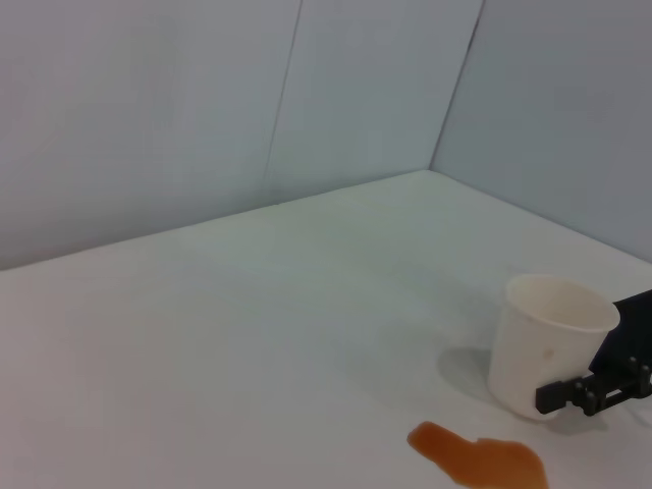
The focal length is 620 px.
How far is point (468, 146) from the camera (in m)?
0.908
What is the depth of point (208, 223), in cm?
56.0
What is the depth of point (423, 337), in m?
0.482
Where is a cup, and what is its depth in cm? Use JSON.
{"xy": [555, 325], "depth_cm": 38.5}
